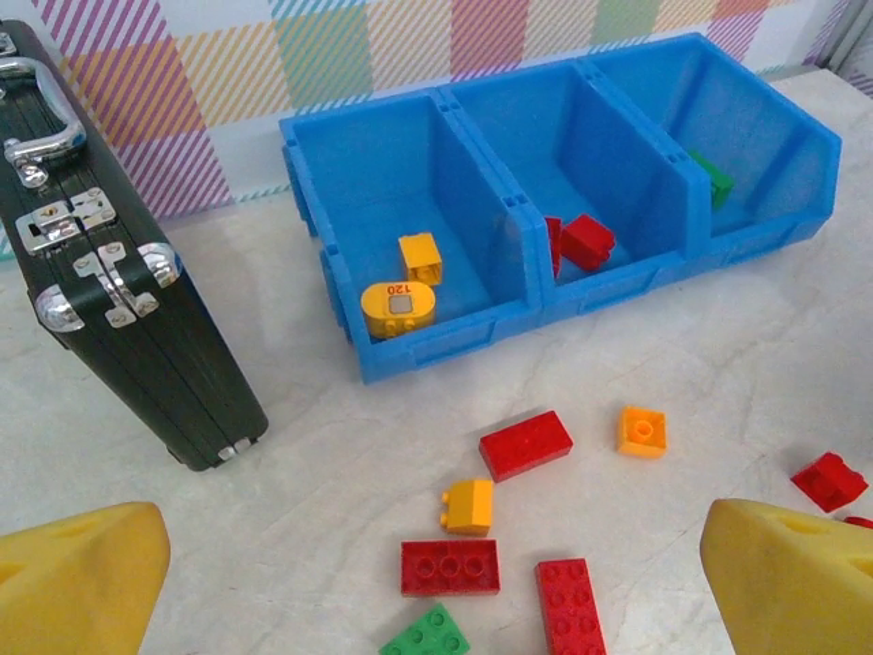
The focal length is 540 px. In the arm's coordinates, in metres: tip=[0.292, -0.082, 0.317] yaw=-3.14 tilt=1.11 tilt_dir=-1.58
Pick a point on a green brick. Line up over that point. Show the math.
Green brick: at (434, 635)
Spot straight below the gripper: below the image
Error right in the image: about 0.004 m
Error up in the image: about 0.022 m
Image right, in the arm's axes = (cos(yaw), sin(yaw)) = (cos(-3.14), sin(-3.14)) = (-1.000, -0.002)
Image up, in the arm's axes = (-sin(yaw), cos(yaw)) = (0.002, -1.000)
Move = error right * image right + error up * image up = 0.004 * (-1.000, -0.002) + 0.022 * (0.002, -1.000) = (-0.004, -0.022) m
Goal = tip + move = (0.292, -0.082) + (-0.004, -0.022) = (0.288, -0.104) m
Length of the move = sqrt((-0.004)^2 + (-0.022)^2) = 0.022 m
Lined up to begin with (within 0.02 m)? 0.022 >= 0.02, so no
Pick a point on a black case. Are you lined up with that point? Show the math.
Black case: at (113, 294)
Spot straight below the gripper: below the image
Error right in the image: about -0.143 m
Error up in the image: about 0.132 m
Image right, in the arm's axes = (cos(yaw), sin(yaw)) = (cos(-3.14), sin(-3.14)) = (-1.000, -0.002)
Image up, in the arm's axes = (-sin(yaw), cos(yaw)) = (0.002, -1.000)
Move = error right * image right + error up * image up = -0.143 * (-1.000, -0.002) + 0.132 * (0.002, -1.000) = (0.143, -0.132) m
Goal = tip + move = (0.292, -0.082) + (0.143, -0.132) = (0.435, -0.214) m
Length of the move = sqrt(0.143^2 + (-0.132)^2) = 0.195 m
Lined up (within 0.02 m)? 0.195 >= 0.02, so no
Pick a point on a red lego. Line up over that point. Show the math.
Red lego: at (459, 566)
Spot straight below the gripper: below the image
Error right in the image: about 0.021 m
Error up in the image: about 0.060 m
Image right, in the arm's axes = (cos(yaw), sin(yaw)) = (cos(-3.14), sin(-3.14)) = (-1.000, -0.002)
Image up, in the arm's axes = (-sin(yaw), cos(yaw)) = (0.002, -1.000)
Move = error right * image right + error up * image up = 0.021 * (-1.000, -0.002) + 0.060 * (0.002, -1.000) = (-0.021, -0.060) m
Goal = tip + move = (0.292, -0.082) + (-0.021, -0.060) = (0.271, -0.142) m
Length of the move = sqrt((-0.021)^2 + (-0.060)^2) = 0.064 m
Lined up to begin with (within 0.02 m)? 0.064 >= 0.02, so no
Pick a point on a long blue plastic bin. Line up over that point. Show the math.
Long blue plastic bin: at (465, 163)
Spot straight below the gripper: below the image
Error right in the image: about 0.035 m
Error up in the image: about 0.367 m
Image right, in the arm's axes = (cos(yaw), sin(yaw)) = (cos(-3.14), sin(-3.14)) = (-1.000, -0.002)
Image up, in the arm's axes = (-sin(yaw), cos(yaw)) = (0.002, -1.000)
Move = error right * image right + error up * image up = 0.035 * (-1.000, -0.002) + 0.367 * (0.002, -1.000) = (-0.034, -0.367) m
Goal = tip + move = (0.292, -0.082) + (-0.034, -0.367) = (0.258, -0.449) m
Length of the move = sqrt((-0.034)^2 + (-0.367)^2) = 0.369 m
Lined up to begin with (within 0.02 m)? 0.369 >= 0.02, so no
